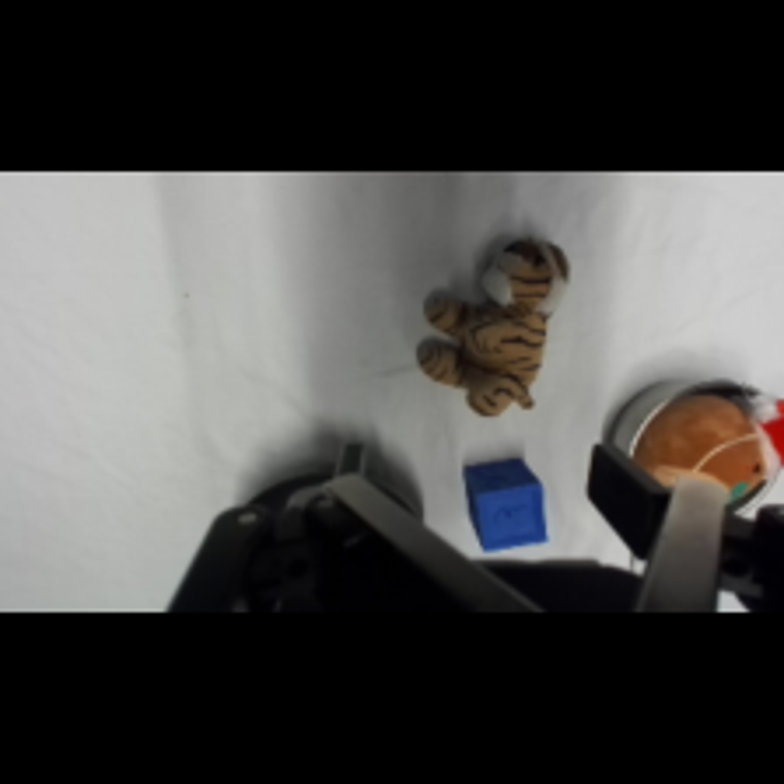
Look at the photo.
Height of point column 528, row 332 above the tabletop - 2.2 inches
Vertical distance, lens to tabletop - 14.0 inches
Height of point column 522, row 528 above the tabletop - 1.9 inches
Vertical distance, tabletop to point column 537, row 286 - 2.1 inches
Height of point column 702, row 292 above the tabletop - 0.0 inches
